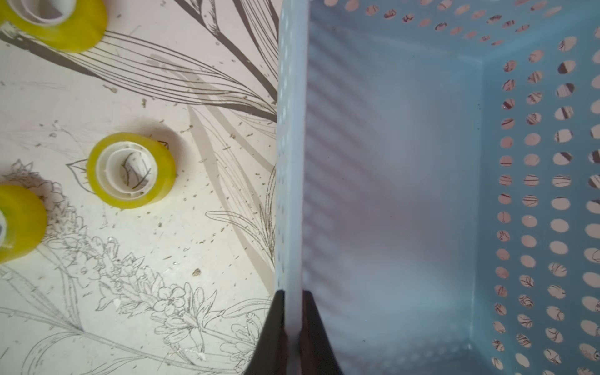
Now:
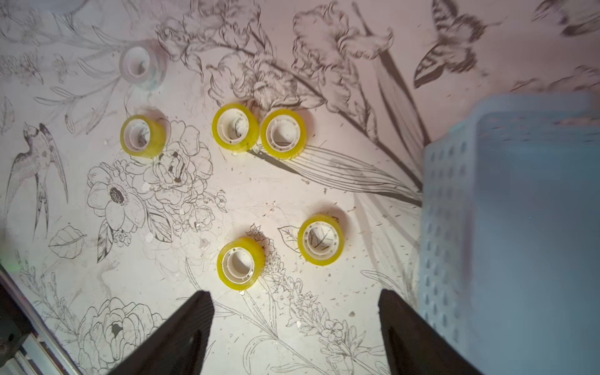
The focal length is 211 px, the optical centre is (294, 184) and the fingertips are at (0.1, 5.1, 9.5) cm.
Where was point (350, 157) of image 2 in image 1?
[179, 53]
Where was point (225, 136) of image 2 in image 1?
out of view
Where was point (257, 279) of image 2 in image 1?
[34, 249]
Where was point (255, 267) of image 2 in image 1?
[9, 226]
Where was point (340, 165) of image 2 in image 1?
[165, 65]
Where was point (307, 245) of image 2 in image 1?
[107, 182]
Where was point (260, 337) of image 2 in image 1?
[51, 337]
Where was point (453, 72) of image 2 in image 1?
out of view
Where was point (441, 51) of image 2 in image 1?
out of view
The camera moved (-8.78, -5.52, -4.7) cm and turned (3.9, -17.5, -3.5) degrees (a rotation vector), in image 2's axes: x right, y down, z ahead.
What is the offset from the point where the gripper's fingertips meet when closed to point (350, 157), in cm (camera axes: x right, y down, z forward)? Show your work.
Match in image 1: (179, 53)
Lens distortion: small
With the camera's turn undone = (179, 53) rotated by (-3.9, 17.5, 3.5) degrees = (262, 80)
Disparity in x = 262 - 350 = -88 px
Pixels from centre = 262 - 294 = -32 px
Depth = (focal length × move right - pixels from centre × move ahead) / disparity = (211 × (-8.78) - (-32) × (-4.7)) / (-88) = (-1852.58 - 150.4) / (-88) = -2002.98 / (-88) = 22.8 cm
Right of the camera = (x - centre x) × depth / focal length = (350 - 294) × 22.8 / 211 = 6.1 cm
Down from the camera = (y - centre y) × depth / focal length = (157 - 184) × 22.8 / 211 = -2.9 cm
Offset = (right, down, depth) - fingertips = (6.1, -2.9, 22.8) - (0.1, 5.1, 9.5) = (6.0, -8.0, 13.3) cm
Between the fingers? no
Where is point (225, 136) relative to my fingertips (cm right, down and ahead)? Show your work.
Match in image 1: out of view, so can't triangulate
Depth ≈ 23.3 cm
Right of the camera ≈ -7.7 cm
Down from the camera ≈ -5.0 cm
Offset = (right, down, depth) - fingertips = (-7.7, -5.0, 23.3) - (0.1, 5.1, 9.5) = (-7.8, -10.1, 13.8) cm
Between the fingers? no
